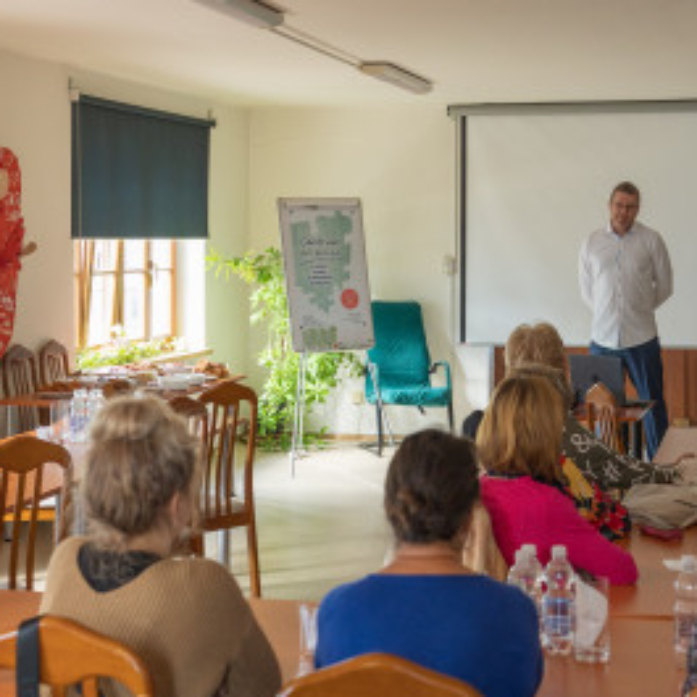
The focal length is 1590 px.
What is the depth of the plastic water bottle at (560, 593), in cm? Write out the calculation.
Edges: (560, 544), (556, 654)
Physical span: about 21.1 cm
Apparent span = sqrt((560 - 556)^2 + (654 - 544)^2) = 110 px
Distance from the camera = focal length * physical span / apparent span = 1590 * 21.1 / 110 = 305.0 cm
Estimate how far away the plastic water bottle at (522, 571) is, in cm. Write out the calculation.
Edges: (523, 544), (536, 606)
Physical span: about 13.1 cm
Apparent span = sqrt((536 - 523)^2 + (606 - 544)^2) = 63 px
Distance from the camera = focal length * physical span / apparent span = 1590 * 13.1 / 63 = 330.6 cm
